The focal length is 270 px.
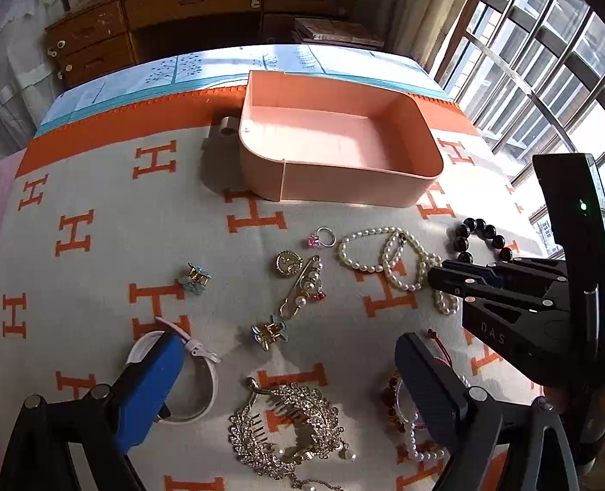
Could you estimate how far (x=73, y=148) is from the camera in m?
0.23

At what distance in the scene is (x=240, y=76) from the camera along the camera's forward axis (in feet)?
0.99

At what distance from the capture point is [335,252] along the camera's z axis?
0.694 ft

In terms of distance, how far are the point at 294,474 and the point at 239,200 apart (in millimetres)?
215

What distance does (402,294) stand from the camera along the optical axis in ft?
0.67

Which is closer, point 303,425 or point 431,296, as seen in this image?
point 303,425

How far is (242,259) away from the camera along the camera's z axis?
0.20m

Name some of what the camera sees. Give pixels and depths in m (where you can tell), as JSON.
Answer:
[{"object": "orange-and-cream H-pattern blanket", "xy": [79, 244], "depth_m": 0.183}, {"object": "little pink-stone ring", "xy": [324, 238]}, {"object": "pearl safety-pin brooch", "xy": [304, 288], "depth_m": 0.190}, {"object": "crystal leaf hair comb", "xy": [288, 426], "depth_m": 0.153}, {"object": "pink smartwatch", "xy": [195, 377], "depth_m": 0.158}]

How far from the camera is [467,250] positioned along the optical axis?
0.23 m

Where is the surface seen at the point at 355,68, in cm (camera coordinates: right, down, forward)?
(8.4, -27.1, 34.9)

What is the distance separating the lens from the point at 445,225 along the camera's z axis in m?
0.24

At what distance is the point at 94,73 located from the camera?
0.69m

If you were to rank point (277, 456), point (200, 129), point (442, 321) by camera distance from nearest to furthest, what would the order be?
point (277, 456), point (442, 321), point (200, 129)

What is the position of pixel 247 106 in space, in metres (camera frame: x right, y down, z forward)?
(-0.047, -0.124, 0.219)

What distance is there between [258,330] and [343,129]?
22.0 centimetres

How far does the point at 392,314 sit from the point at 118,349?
0.21 metres

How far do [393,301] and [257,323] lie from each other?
10.3 centimetres
